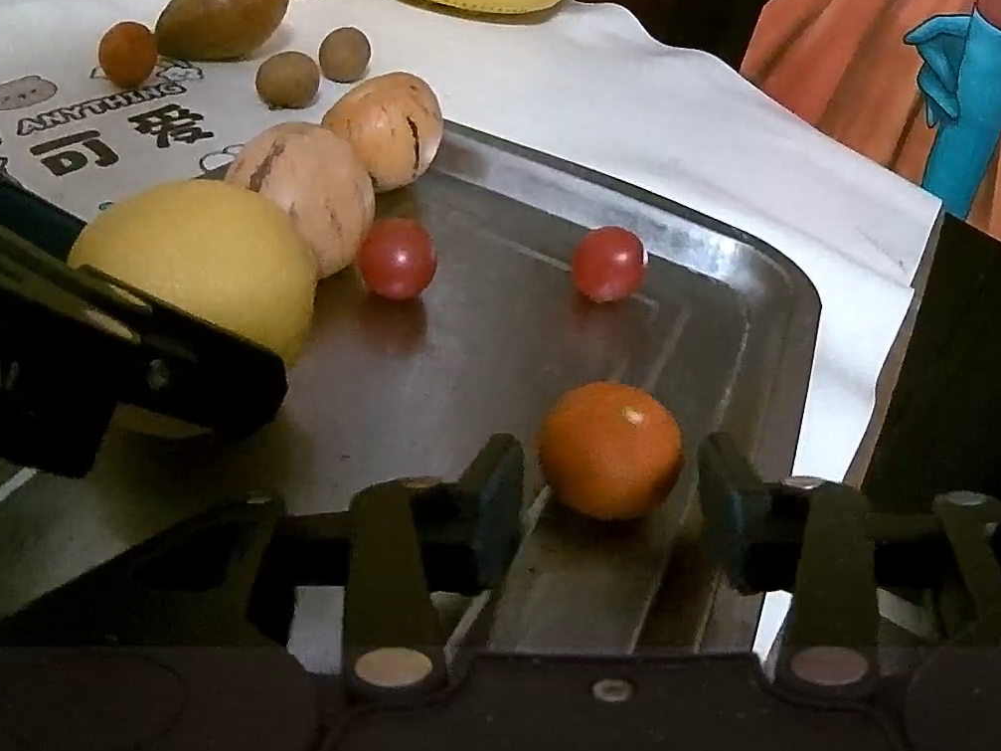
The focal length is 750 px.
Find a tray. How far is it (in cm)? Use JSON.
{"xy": [397, 389], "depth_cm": 18.9}
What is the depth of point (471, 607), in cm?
13.9
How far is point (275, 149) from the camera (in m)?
0.196
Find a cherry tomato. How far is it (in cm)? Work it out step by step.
Position in the image: (606, 264)
Endpoints: (572, 265), (646, 265)
Span in pixels = 646 − 572 = 74 px
Real span ≈ 2.4 cm
Depth = focal length × real span / span in pixels = 750 × 2.4 / 74 = 24.3 cm
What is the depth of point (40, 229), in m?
0.133
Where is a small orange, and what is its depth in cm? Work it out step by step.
Position in the image: (606, 443)
Endpoints: (539, 451), (681, 451)
Span in pixels = 681 − 539 = 142 px
Real span ≈ 3.2 cm
Depth = focal length × real span / span in pixels = 750 × 3.2 / 142 = 16.9 cm
